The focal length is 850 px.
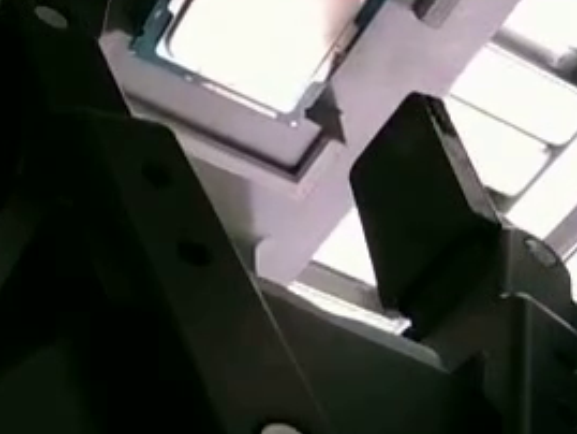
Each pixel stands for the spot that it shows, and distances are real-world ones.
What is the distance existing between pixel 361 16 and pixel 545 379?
0.084m

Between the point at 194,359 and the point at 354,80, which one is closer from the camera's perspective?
the point at 194,359

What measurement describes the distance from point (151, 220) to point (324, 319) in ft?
0.076

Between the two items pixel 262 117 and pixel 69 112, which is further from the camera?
pixel 262 117

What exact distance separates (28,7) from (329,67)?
70 mm

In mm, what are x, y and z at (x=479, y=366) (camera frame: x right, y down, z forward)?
(21, 16, 101)

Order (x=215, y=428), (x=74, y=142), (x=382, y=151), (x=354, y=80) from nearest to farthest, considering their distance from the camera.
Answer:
1. (x=215, y=428)
2. (x=74, y=142)
3. (x=382, y=151)
4. (x=354, y=80)

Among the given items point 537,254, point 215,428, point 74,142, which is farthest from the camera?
point 537,254

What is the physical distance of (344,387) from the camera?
0.086m

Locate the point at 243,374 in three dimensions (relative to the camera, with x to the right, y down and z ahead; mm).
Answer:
(-4, 13, 72)

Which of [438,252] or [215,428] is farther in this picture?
[438,252]

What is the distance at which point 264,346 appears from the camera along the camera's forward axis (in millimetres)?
76

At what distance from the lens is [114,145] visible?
0.089 metres

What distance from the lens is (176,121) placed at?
0.173 m

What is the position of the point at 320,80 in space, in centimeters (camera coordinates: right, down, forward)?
(0.6, -2.7, 16.6)

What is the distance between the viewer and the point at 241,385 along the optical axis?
0.071 metres

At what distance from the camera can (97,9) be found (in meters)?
0.122

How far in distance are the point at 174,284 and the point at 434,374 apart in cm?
3.4

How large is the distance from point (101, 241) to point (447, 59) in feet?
0.378

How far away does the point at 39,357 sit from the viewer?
7.2cm

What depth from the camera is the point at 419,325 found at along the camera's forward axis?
133 mm

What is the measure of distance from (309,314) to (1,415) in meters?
0.037

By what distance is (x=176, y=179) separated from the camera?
90 millimetres
